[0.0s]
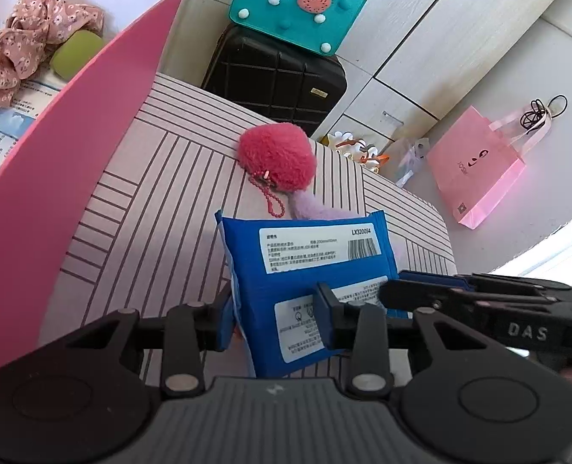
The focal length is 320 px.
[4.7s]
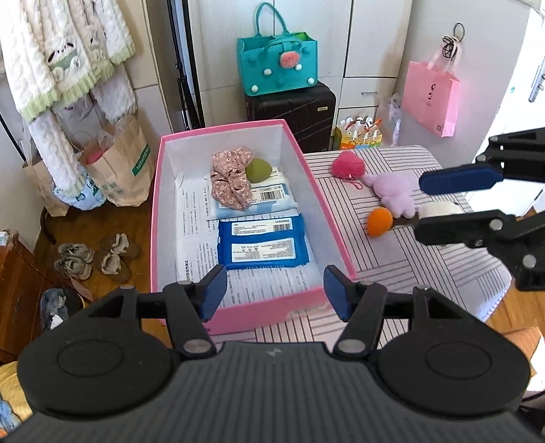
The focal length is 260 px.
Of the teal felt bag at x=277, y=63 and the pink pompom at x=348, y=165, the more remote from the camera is the teal felt bag.
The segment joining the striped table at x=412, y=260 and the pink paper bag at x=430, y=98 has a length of 903 millimetres.
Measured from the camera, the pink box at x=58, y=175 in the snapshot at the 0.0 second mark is 100 millimetres away.
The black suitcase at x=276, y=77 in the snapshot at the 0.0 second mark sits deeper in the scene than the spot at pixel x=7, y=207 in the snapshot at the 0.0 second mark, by 671 millimetres.
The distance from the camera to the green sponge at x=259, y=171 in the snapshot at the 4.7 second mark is 427 millimetres.
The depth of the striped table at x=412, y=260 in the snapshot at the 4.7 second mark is 378 millimetres.
